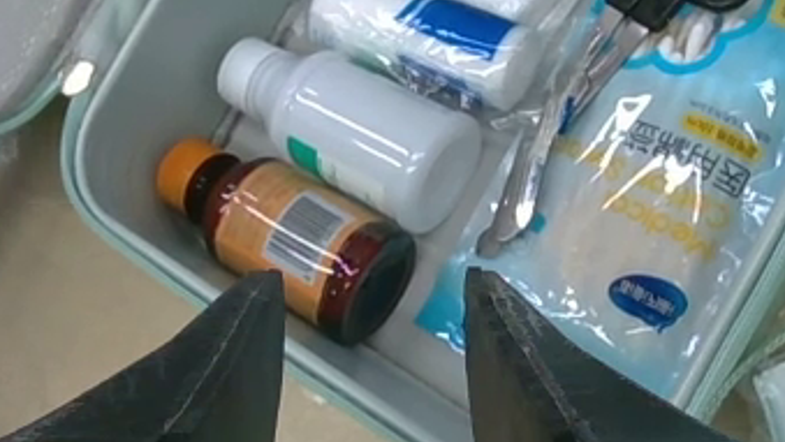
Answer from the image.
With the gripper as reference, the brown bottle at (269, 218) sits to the left.
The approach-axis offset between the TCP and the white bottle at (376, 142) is 4.9 inches.
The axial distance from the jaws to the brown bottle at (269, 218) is 4.3 inches.
